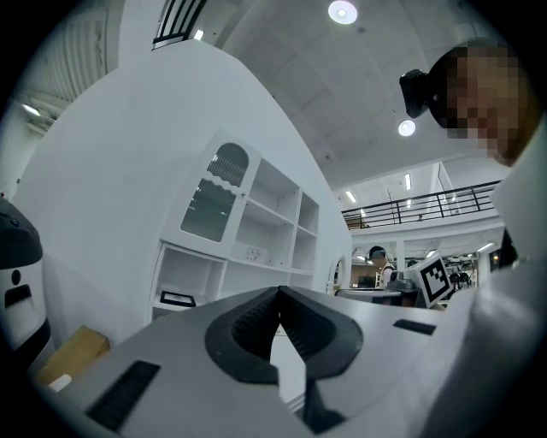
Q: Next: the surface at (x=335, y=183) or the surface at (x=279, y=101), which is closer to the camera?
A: the surface at (x=279, y=101)
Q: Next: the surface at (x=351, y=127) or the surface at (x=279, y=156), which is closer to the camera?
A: the surface at (x=279, y=156)
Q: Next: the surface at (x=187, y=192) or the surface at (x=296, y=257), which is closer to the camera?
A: the surface at (x=187, y=192)
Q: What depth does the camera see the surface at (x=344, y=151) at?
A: about 3.85 m
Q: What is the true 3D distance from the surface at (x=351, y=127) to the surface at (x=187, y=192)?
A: about 4.61 m
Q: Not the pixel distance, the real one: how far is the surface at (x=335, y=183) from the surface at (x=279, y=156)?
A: about 4.28 m
